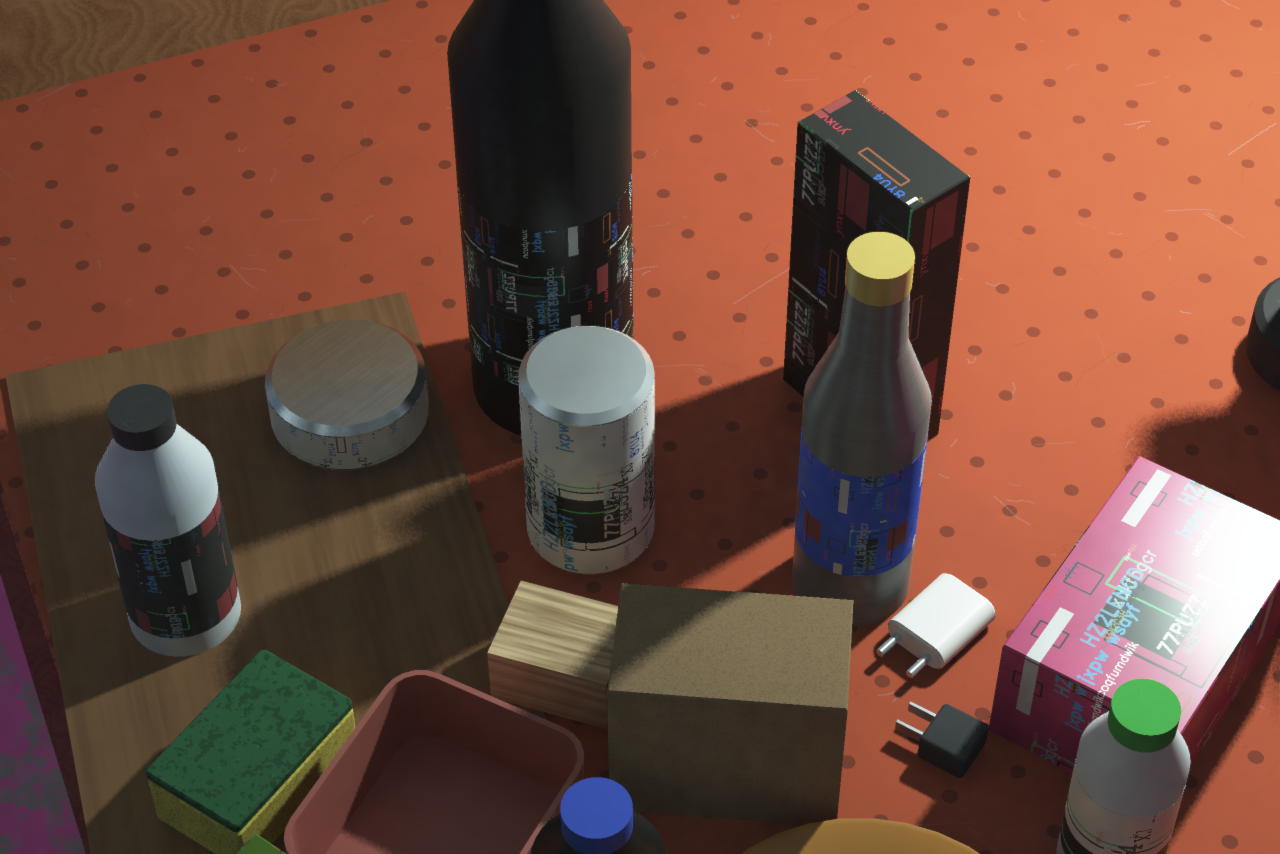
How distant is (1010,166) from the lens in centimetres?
151.2

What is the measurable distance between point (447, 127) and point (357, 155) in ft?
0.19

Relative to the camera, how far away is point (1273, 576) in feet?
4.00

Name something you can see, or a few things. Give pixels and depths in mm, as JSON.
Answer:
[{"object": "bottle", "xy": [864, 442], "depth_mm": 1183}, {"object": "box", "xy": [1144, 614], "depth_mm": 1203}]

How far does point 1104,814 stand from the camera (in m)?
1.13

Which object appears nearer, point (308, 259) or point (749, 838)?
point (749, 838)

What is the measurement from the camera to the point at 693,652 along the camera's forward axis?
45.53 inches

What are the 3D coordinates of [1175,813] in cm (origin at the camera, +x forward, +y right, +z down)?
(114.3, 23.9, 17.3)

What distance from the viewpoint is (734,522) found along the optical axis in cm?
133.1

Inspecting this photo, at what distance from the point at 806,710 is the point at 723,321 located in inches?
13.58

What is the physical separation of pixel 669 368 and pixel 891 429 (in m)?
0.25

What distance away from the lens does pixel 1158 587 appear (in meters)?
1.21

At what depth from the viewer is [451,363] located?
1408 mm

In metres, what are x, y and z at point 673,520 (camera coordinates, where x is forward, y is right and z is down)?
(1.333, 0.017, 0.049)

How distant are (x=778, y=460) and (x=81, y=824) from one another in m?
0.96

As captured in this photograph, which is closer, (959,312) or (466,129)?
(466,129)

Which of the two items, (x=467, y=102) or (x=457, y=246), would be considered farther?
(x=457, y=246)

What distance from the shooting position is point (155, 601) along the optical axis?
1239mm
